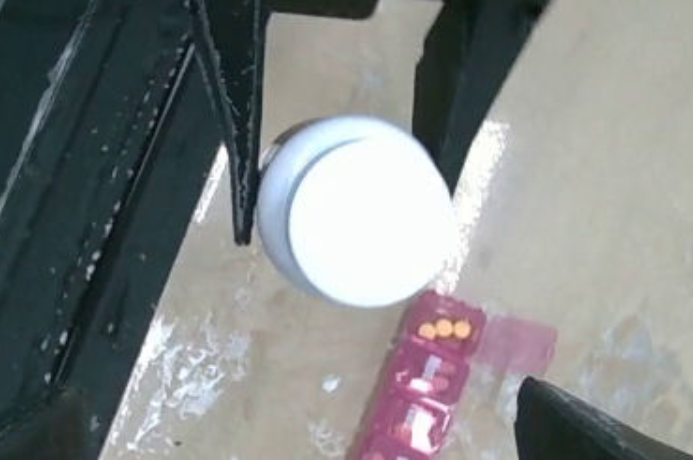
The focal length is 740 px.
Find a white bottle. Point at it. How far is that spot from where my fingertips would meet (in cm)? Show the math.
Where the fingertips would meet: at (300, 397), depth ≈ 14.9 cm
White bottle: at (356, 212), depth ≈ 16.8 cm
Ahead = object depth − fingertip depth = 16.8 − 14.9 = 1.9 cm
Right of the fingertips ≈ 1.3 cm
Down from the fingertips ≈ -4.0 cm
Distance = √(ahead² + right² + down²) = √(1.9² + 1.3² + (-4.0)²) = 4.6 cm
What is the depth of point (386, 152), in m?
0.167
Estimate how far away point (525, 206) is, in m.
0.439
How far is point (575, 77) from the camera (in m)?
0.452
